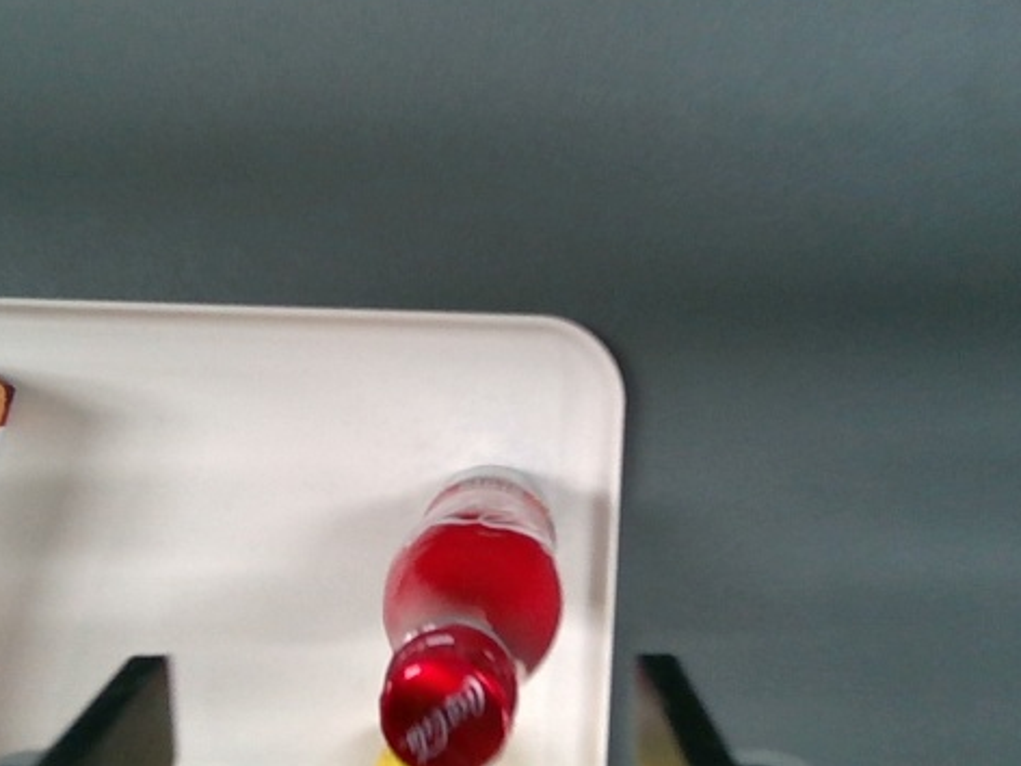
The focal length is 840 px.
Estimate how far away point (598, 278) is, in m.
0.342
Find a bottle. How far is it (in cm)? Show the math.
Location: (472, 591)
Edge pixels: (383, 620), (556, 624)
Size in the image = √((556 - 383)² + (624 - 620)²) = 173 px
Physical size ≈ 4.7 cm
Distance from the camera = focal length × physical size / size in the image = 840 × 4.7 / 173 = 22.8 cm
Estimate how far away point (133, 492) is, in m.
0.358
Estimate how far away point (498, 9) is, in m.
0.344
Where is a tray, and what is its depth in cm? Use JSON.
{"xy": [213, 479], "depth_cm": 35.5}
